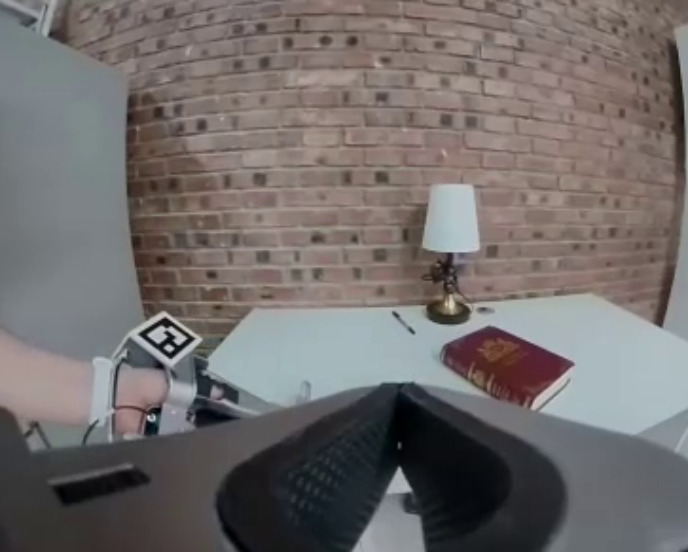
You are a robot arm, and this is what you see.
Prompt: Compute the depth of the book at (506,365) in camera coordinates. In inches, please. No need to be exact. Leave out the unit.
Response: 18

Prompt: Is pixel (188,228) less than 70in away from where the picture was taken? (Y/N)
Response: Y

Prompt: pixel (522,361) or pixel (262,211) nearer to camera
Response: pixel (522,361)

